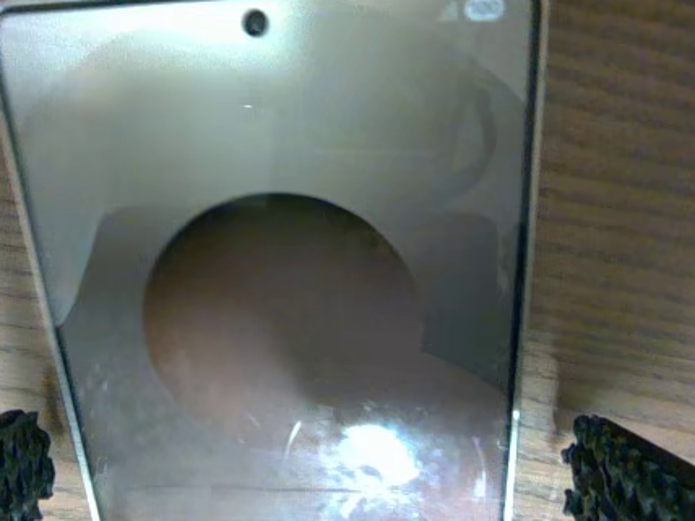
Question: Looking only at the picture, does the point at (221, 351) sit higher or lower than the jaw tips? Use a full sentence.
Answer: The point at (221, 351) is higher in the picture.

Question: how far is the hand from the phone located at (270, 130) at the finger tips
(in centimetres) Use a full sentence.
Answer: The gap from the gripper tips to the phone located at (270, 130) is around 5.6 cm.

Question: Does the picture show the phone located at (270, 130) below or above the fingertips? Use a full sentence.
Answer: In the picture, the phone located at (270, 130) is above the fingertips.

